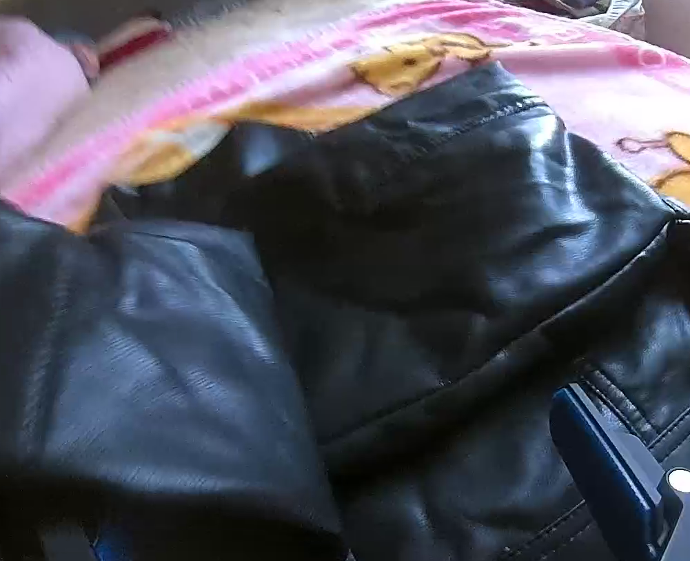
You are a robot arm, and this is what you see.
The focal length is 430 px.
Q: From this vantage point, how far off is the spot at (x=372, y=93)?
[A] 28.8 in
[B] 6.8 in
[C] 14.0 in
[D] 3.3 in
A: C
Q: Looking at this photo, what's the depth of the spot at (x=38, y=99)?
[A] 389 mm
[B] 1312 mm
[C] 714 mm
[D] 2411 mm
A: C
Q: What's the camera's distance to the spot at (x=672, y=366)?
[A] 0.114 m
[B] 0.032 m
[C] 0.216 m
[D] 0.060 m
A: A
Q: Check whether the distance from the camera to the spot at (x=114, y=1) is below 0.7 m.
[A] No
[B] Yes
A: A
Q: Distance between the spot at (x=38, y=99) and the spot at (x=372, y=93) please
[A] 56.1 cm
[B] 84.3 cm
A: B
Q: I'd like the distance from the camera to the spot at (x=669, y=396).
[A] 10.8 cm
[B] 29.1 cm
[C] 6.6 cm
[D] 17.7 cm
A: A
